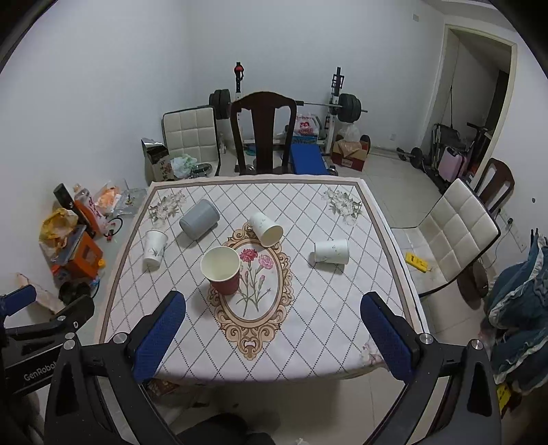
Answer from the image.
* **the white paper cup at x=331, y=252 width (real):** 5.8 cm
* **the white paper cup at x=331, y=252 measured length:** 9.0 cm
